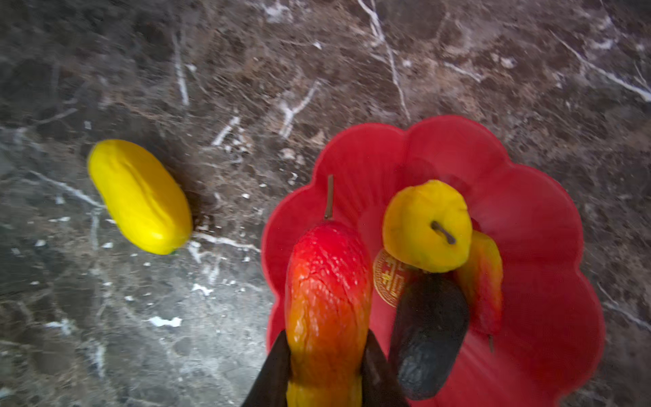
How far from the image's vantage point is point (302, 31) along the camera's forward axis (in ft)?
0.843

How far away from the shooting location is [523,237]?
0.193m

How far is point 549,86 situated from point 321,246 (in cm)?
32.5

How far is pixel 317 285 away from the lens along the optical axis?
2.81 inches

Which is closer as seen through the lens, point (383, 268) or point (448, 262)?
point (448, 262)

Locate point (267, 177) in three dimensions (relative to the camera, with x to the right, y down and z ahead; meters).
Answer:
(-0.057, -0.028, 0.234)

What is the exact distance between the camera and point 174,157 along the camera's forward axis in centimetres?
23.8

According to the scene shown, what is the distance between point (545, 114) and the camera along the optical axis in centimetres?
24.1

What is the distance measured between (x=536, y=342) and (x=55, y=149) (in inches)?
18.78

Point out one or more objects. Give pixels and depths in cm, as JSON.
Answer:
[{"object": "bumpy yellow fruit", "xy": [426, 226], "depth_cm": 16.4}, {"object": "red fruit bowl", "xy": [528, 211], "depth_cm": 18.8}, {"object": "round gold emblem", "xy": [389, 280], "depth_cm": 21.6}, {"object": "dark oval fruit", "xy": [428, 335], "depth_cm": 16.6}]

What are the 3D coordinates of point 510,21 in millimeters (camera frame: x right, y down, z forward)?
(209, -195, 256)

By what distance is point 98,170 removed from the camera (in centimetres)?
19.0

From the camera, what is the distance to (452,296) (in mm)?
176

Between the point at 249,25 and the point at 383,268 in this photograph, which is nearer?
the point at 383,268

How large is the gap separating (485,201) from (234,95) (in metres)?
0.266

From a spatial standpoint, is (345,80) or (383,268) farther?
(345,80)

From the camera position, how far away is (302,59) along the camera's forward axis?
252 millimetres

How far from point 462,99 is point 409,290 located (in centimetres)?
19.6
